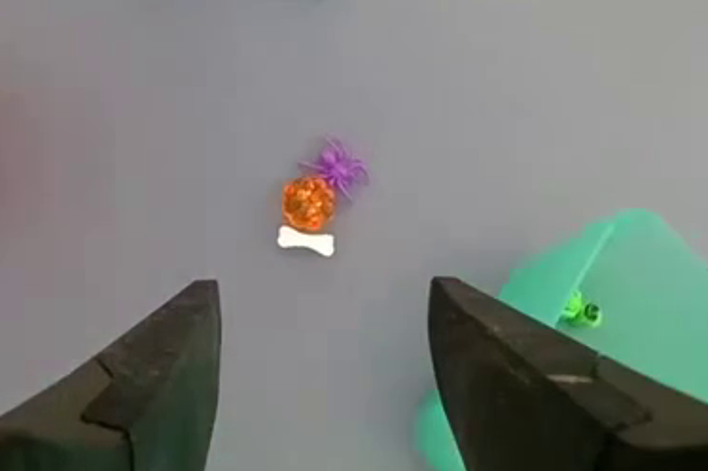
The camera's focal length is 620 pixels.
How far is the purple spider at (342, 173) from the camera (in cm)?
29.1
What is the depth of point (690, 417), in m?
0.063
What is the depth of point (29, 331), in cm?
23.3
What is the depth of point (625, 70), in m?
0.350
